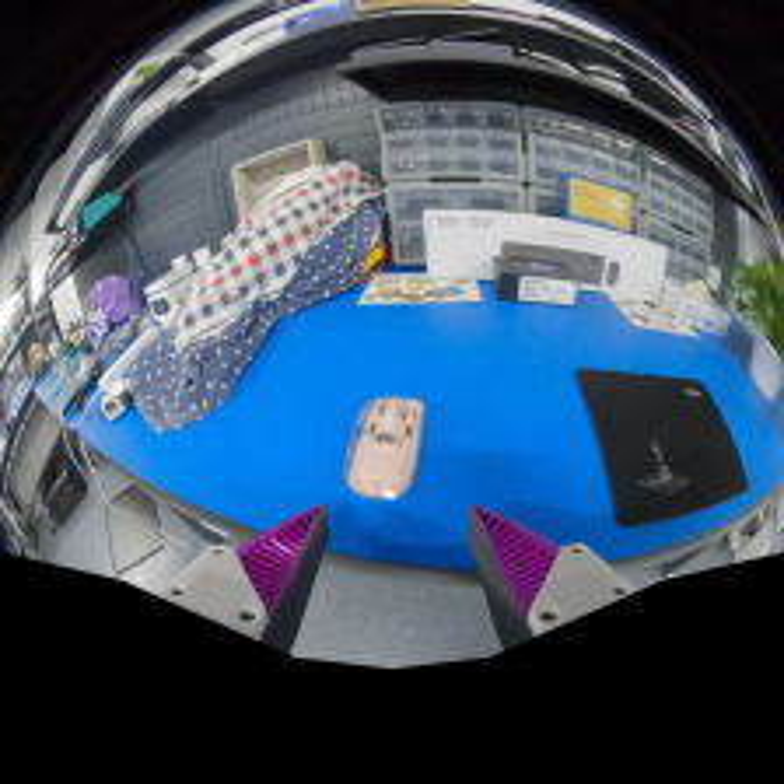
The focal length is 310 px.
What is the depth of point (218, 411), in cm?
34.1
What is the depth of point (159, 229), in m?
0.816
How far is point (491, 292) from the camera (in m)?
0.517
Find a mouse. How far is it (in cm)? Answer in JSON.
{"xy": [383, 460], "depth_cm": 24.2}
